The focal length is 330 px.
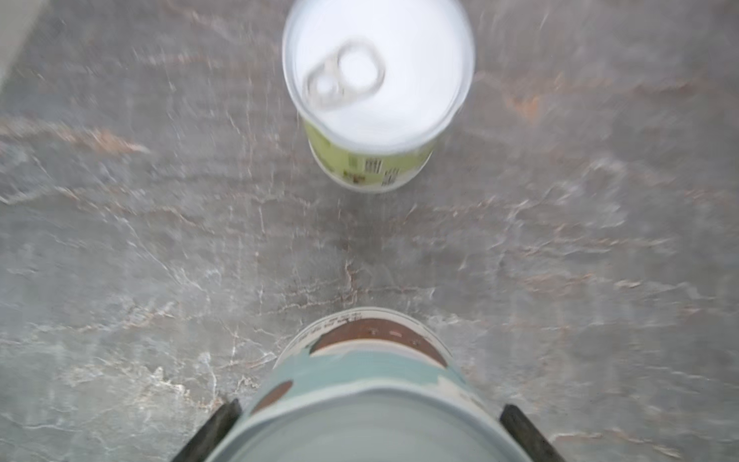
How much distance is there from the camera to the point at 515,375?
18.1cm

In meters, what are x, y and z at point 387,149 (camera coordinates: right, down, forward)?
(0.007, -0.030, 0.130)

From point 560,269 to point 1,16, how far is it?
37.2cm

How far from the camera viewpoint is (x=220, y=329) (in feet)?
0.58

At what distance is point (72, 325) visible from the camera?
0.18 meters

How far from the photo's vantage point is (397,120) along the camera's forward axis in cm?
13.1

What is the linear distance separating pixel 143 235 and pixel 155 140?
0.165ft

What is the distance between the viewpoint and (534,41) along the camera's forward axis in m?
0.20

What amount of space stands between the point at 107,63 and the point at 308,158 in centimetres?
12.7

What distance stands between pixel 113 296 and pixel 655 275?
299 mm

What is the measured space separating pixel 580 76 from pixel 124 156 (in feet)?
0.88

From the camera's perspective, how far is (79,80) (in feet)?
0.62

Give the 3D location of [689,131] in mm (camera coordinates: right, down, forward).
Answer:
(190, -55, 199)

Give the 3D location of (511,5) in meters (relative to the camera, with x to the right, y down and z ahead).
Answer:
(0.086, -0.128, 0.202)

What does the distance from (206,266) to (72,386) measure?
0.09m

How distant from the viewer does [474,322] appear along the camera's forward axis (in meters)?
0.18

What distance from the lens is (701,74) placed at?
0.665ft

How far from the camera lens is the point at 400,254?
18.5cm
